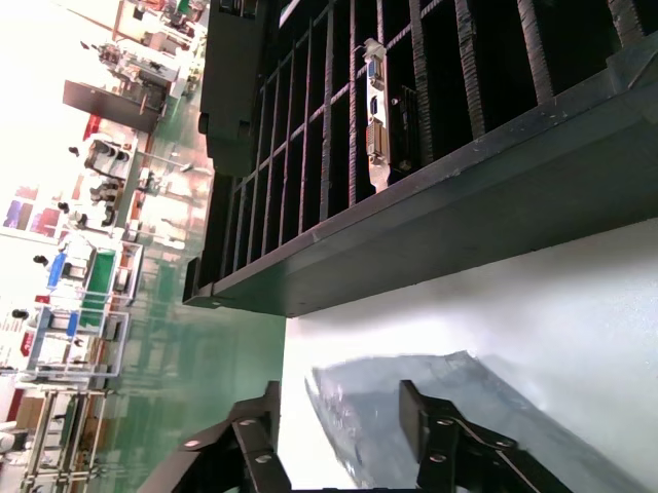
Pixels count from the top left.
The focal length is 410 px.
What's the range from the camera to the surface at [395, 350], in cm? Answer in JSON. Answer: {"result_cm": 42.0}
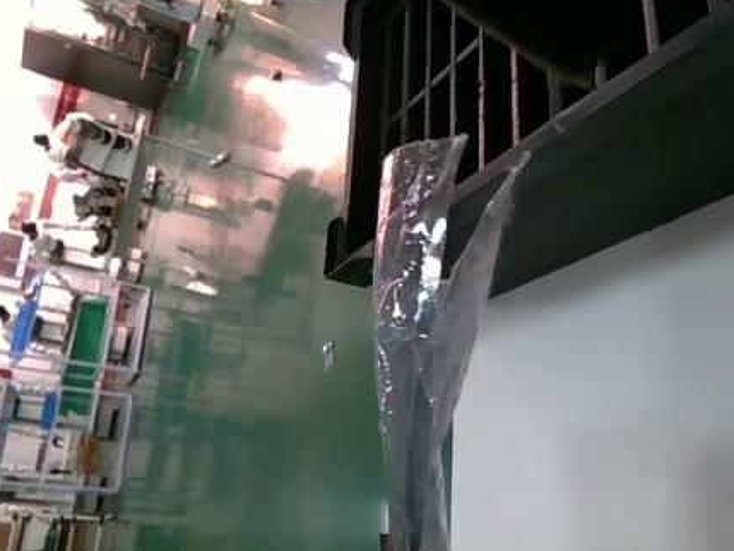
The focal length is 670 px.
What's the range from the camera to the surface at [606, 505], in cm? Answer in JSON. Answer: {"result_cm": 48.4}
